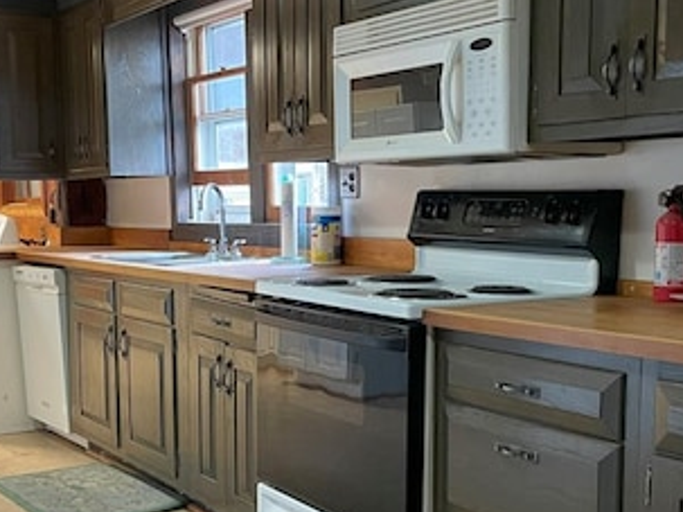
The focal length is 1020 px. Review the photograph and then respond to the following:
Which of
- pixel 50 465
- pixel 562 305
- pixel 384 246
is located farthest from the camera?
pixel 50 465

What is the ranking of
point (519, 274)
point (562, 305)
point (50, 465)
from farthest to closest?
1. point (50, 465)
2. point (519, 274)
3. point (562, 305)

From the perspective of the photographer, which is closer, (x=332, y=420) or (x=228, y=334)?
(x=332, y=420)

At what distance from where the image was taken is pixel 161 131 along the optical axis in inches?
195

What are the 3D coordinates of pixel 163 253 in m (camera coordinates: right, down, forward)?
(-0.83, -0.01, 4.69)

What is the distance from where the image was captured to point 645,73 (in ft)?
7.60

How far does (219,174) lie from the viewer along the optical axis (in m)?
4.72

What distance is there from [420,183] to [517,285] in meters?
0.64

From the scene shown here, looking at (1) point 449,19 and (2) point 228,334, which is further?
(2) point 228,334

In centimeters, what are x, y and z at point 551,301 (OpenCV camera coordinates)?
(50, 11, 254)

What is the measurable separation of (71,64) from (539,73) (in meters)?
3.21

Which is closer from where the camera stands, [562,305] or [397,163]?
[562,305]

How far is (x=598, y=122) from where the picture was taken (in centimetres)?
244

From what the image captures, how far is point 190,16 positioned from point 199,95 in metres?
0.36

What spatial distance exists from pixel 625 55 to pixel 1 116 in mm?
3657

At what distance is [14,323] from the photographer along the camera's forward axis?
5.01 metres

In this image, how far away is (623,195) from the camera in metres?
2.73

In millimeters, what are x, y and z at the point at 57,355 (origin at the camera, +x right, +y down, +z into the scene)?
(-1320, 458, 4602)

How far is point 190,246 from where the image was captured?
15.7ft

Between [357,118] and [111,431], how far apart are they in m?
1.89

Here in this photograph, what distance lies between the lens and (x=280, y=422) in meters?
2.90

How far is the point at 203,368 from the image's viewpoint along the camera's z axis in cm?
346

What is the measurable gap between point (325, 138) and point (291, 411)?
0.94 metres
